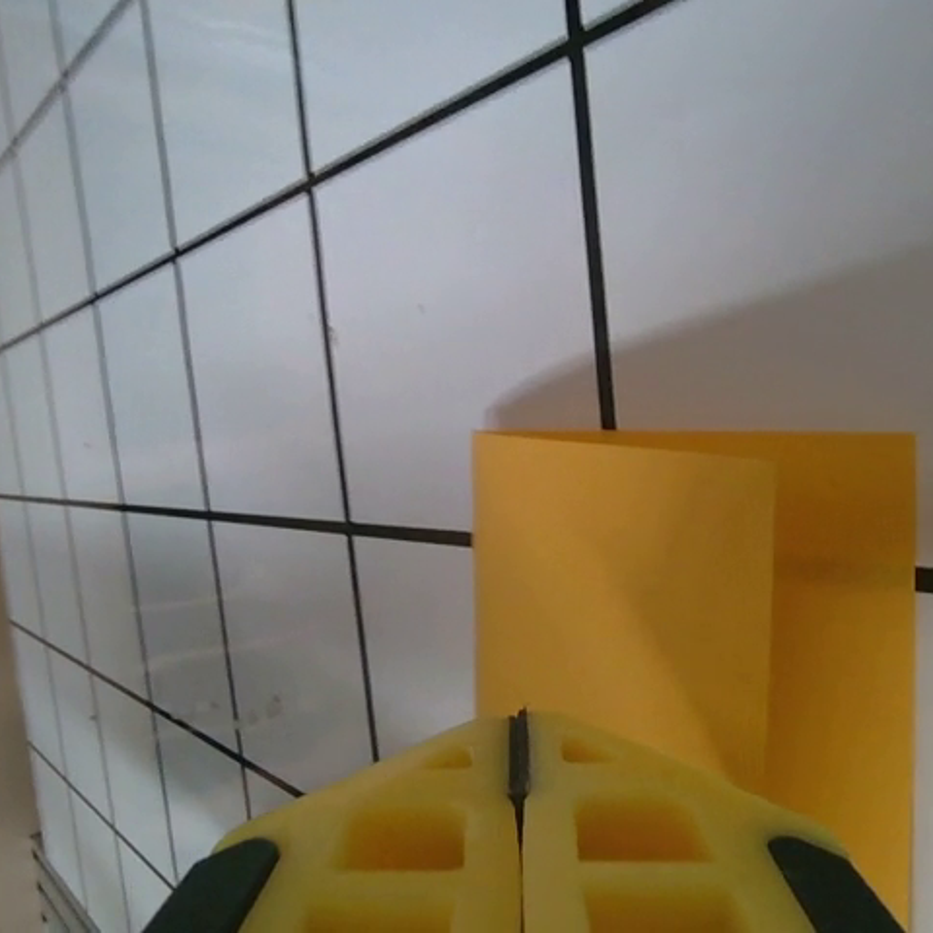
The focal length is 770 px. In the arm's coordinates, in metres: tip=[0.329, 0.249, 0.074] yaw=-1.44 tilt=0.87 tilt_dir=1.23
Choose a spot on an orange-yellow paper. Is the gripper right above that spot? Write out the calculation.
Orange-yellow paper: pixel (700, 593)
Where the gripper would land: (736, 655)
Error right in the image ≈ -0.007 m
Error up in the image ≈ 0.010 m
Image right, in the arm's axes = (cos(yaw), sin(yaw)) = (cos(-1.44), sin(-1.44)) = (0.130, -0.991)
Image up, in the arm's axes = (-sin(yaw), cos(yaw)) = (0.991, 0.130)
Move = error right × image right + error up × image up = -0.007 × (0.130, -0.991) + 0.010 × (0.991, 0.130) = (0.009, 0.008) m
Goal = tip + move = (0.329, 0.249) + (0.009, 0.008) = (0.338, 0.257) m
Distance to move = √(0.009² + 0.008²) = 0.012 m
Lined up (within 0.02 m)? 0.012 < 0.02, so yes
